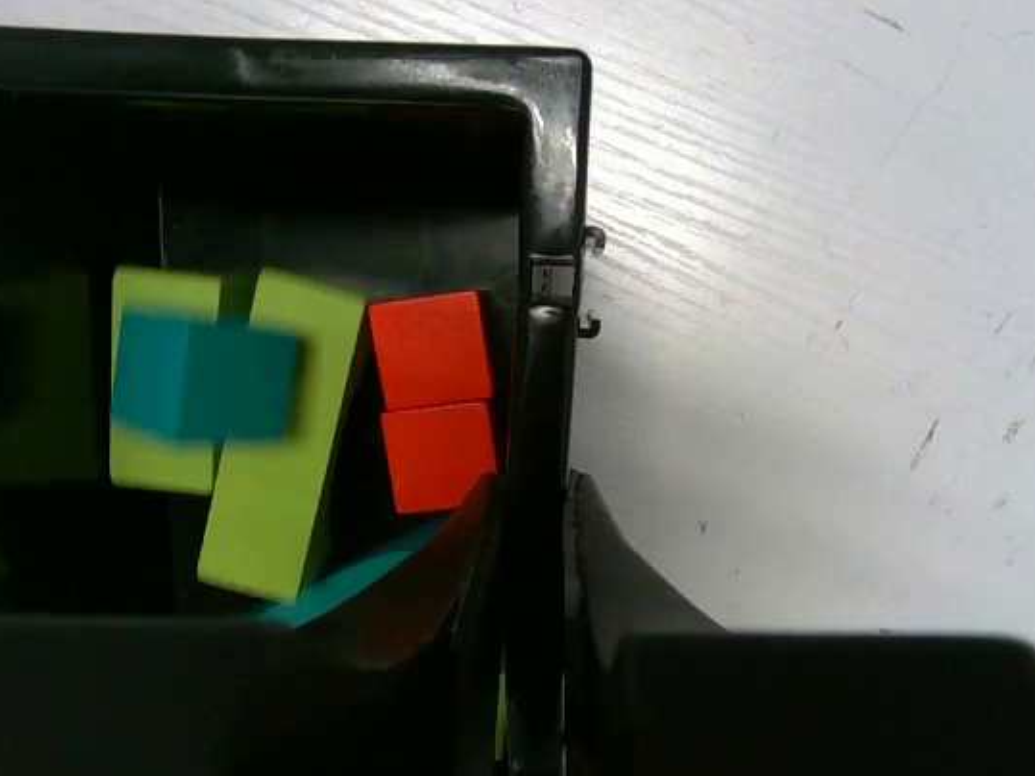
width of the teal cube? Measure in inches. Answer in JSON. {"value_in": 1.0}
